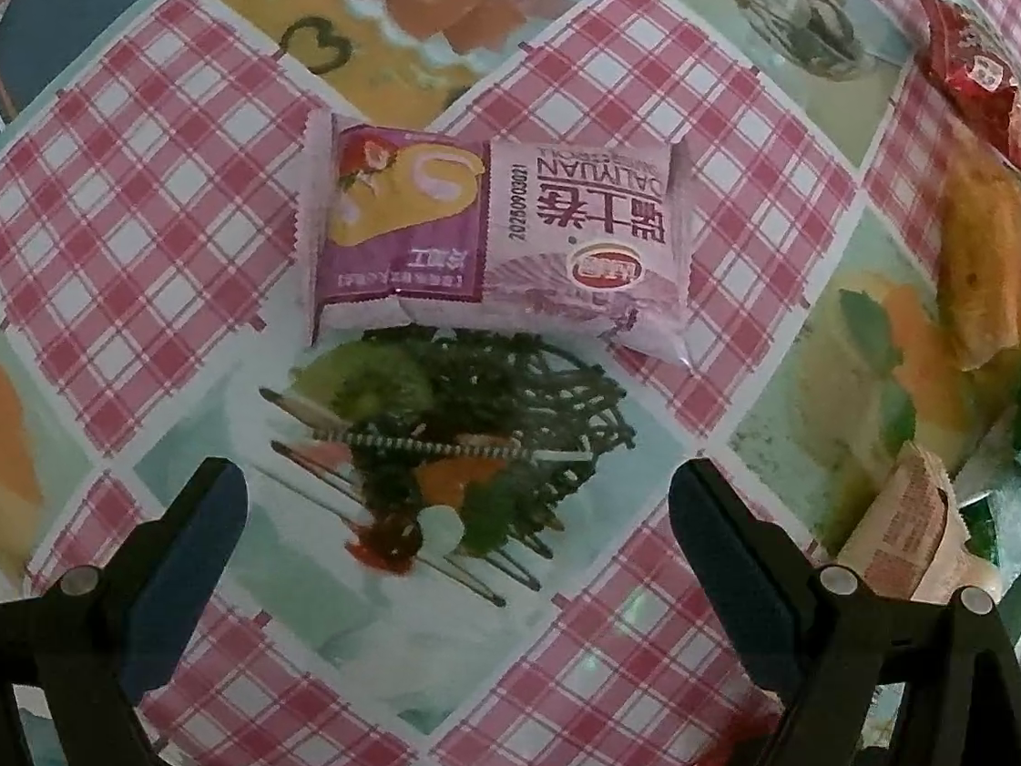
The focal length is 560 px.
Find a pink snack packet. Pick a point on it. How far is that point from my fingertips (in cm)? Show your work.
Where the fingertips would meet: pixel (453, 457), depth ≈ 13.1 cm
Pink snack packet: pixel (428, 229), depth ≈ 12.1 cm
Forward = object depth − fingertip depth = 12.1 − 13.1 = -1.0 cm
Right of the fingertips ≈ -0.5 cm
Down from the fingertips ≈ -5.3 cm
Distance = √(forward² + right² + down²) = √((-1.0)² + (-0.5)² + (-5.3)²) = 5.4 cm
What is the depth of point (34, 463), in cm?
13.4
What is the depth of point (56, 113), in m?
0.157
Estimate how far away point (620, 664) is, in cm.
13.7
